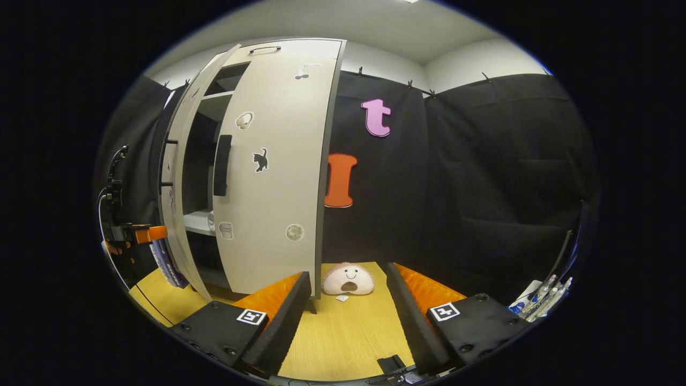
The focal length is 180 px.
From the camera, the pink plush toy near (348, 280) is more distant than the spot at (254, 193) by 25.3 cm.
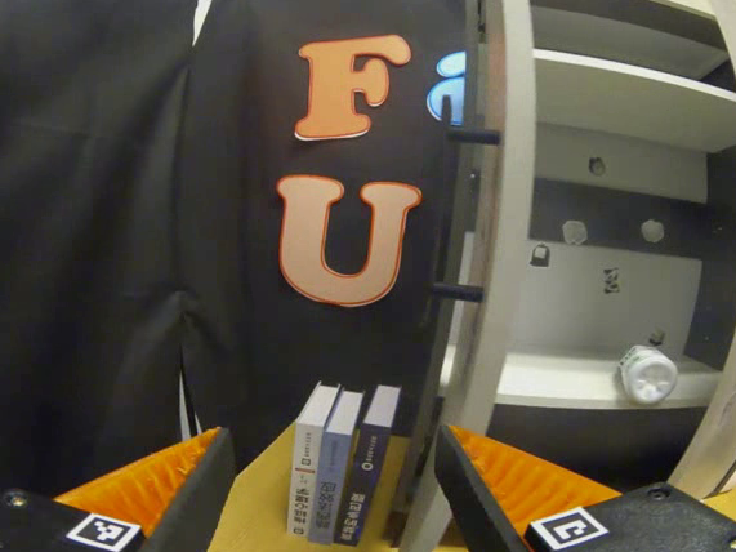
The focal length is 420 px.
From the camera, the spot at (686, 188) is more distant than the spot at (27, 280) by 9.5 cm.
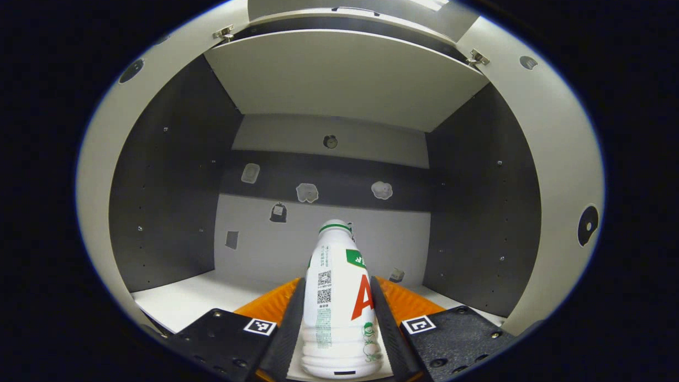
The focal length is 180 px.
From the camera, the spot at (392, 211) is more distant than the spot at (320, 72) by 12.3 cm.
